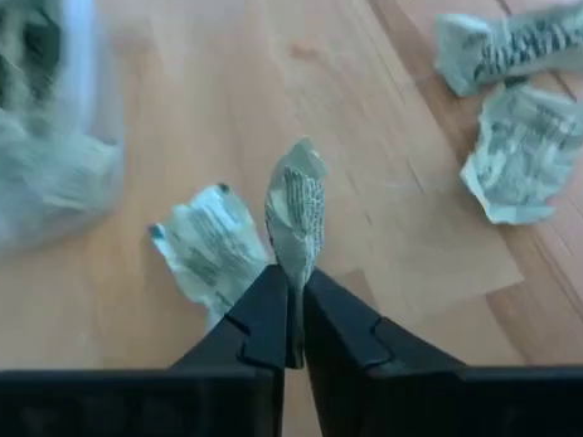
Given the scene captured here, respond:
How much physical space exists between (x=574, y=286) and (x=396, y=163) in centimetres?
6.3

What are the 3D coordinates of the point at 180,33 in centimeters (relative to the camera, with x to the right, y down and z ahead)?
(-4.7, -7.8, 17.1)

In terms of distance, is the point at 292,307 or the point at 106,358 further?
the point at 106,358

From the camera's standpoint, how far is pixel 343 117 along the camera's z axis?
0.150m

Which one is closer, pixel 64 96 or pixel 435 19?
pixel 64 96

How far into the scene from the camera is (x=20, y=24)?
0.415 ft

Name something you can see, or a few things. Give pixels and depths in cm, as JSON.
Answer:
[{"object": "loose sachet", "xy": [208, 239], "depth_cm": 13.1}, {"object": "crumpled sachet", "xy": [296, 256], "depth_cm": 10.2}]

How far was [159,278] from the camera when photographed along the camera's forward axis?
13.5 cm

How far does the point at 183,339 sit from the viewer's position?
128 mm

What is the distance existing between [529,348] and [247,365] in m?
0.096

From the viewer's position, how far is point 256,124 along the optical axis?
0.152m

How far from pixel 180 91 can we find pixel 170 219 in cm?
5.5

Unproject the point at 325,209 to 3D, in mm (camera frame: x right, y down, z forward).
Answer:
(11, -3, 139)

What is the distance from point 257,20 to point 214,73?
0.099 ft

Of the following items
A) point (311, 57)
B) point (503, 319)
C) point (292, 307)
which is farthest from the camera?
point (311, 57)

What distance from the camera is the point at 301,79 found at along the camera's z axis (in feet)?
0.517

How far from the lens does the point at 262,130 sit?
0.496 feet

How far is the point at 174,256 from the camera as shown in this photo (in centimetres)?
13.2
